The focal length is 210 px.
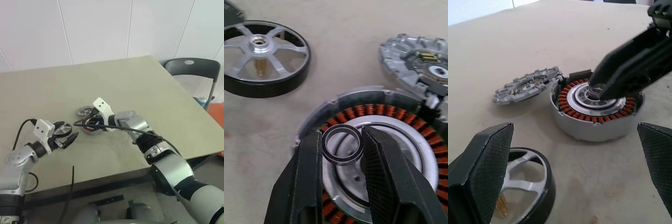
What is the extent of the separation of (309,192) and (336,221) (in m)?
0.051

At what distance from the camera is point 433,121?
129 millimetres

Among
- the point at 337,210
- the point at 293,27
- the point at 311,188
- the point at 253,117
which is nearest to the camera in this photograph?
the point at 311,188

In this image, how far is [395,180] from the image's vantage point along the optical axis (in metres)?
0.062

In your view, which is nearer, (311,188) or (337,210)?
(311,188)

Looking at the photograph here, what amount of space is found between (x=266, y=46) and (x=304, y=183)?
5.30 inches

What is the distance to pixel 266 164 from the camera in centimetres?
14.0

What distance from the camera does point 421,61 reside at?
0.167 meters

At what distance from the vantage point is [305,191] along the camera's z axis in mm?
60

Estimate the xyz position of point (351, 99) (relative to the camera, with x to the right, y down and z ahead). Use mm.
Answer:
(10, -8, 140)

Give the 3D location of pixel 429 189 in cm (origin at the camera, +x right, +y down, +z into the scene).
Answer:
(2.7, 2.2, 6.2)

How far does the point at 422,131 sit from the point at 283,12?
20.4 centimetres

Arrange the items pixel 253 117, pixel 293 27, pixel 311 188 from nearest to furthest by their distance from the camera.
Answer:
pixel 311 188, pixel 253 117, pixel 293 27

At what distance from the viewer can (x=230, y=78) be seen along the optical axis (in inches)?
5.69

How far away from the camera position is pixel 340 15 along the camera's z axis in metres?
0.231

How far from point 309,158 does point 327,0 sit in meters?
0.227

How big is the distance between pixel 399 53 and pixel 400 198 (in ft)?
0.419

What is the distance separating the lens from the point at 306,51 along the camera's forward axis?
0.595 ft

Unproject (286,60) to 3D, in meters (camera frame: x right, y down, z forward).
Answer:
(-0.042, -0.044, 0.182)

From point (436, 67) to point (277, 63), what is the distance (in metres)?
0.120

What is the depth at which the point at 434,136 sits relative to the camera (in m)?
0.124

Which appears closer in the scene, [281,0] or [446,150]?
[446,150]

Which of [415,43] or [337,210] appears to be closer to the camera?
[337,210]
